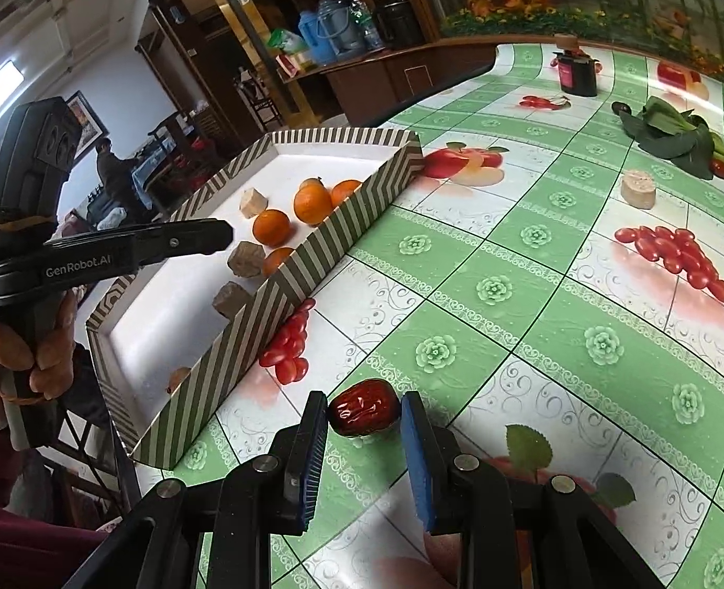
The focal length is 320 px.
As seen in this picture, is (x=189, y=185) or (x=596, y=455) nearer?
(x=596, y=455)

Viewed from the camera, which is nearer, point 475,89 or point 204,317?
point 204,317

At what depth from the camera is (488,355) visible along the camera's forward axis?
145 millimetres

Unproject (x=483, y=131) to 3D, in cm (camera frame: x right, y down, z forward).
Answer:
(12.9, -17.6, 29.6)

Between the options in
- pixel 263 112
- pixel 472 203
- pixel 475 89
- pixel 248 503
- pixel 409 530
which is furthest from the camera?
pixel 263 112

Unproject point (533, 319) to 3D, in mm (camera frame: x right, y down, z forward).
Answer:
(88, 12, 148)

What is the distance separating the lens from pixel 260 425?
16.4 cm

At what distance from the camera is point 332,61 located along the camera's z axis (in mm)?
1344

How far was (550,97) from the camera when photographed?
1.053 ft

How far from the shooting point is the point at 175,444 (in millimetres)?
160

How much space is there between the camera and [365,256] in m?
0.225

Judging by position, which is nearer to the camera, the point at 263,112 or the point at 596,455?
the point at 596,455

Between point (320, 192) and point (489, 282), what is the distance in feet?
0.490

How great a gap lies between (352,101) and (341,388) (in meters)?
1.670

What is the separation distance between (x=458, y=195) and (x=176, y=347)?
257 millimetres

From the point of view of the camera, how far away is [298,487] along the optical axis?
68 millimetres

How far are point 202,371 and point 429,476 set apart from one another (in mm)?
145

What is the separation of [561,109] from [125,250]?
1.432ft

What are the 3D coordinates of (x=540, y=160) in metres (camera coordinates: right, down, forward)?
(0.154, -0.119, 0.233)

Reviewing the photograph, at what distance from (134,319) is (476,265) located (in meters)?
0.331

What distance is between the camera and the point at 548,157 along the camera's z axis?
232mm

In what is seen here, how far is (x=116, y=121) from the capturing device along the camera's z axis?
3.050m

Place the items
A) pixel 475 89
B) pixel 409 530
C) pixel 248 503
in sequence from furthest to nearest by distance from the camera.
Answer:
pixel 475 89, pixel 409 530, pixel 248 503
